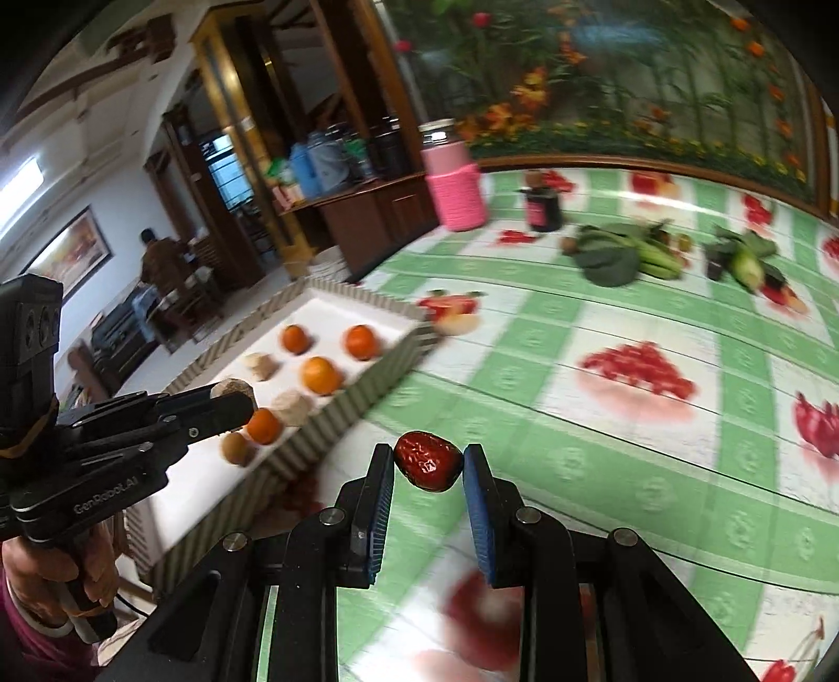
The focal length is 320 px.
If someone slid the wrinkled red date over to the tray at (336, 310), would it travel up or down in the frame?
Answer:
up
Is the wrinkled red date under 0.01 meters wide?
Answer:
no
Is the wrinkled red date closer to the camera or farther from it than the tray at (336, 310)?
Answer:
closer
